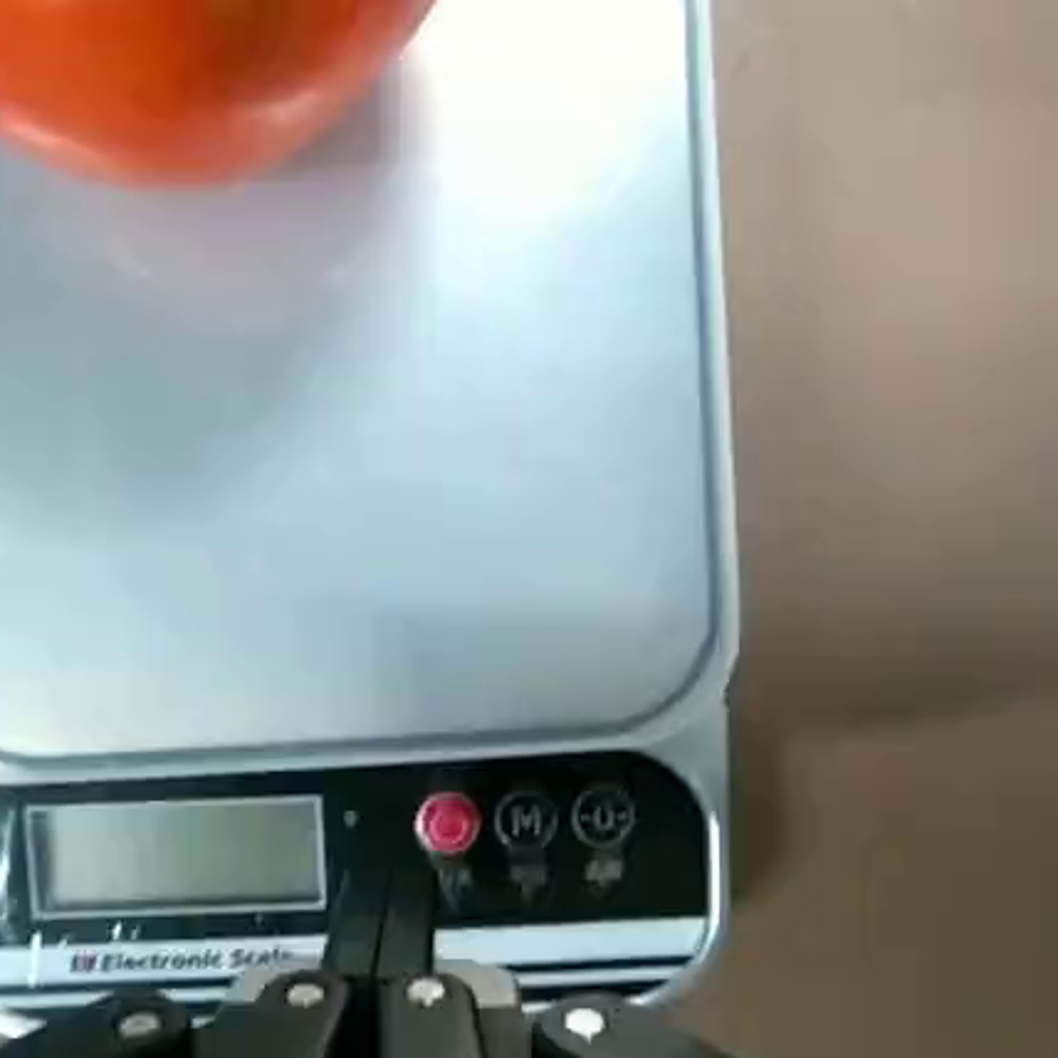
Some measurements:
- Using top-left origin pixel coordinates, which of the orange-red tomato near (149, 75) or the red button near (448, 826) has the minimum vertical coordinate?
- the orange-red tomato
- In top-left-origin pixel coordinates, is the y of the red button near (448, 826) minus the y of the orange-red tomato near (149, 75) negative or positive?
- positive
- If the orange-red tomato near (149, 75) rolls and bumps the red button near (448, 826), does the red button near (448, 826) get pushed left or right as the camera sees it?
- right
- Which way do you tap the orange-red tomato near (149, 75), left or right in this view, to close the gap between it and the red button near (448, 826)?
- right
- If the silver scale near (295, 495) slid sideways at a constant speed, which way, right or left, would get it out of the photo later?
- right
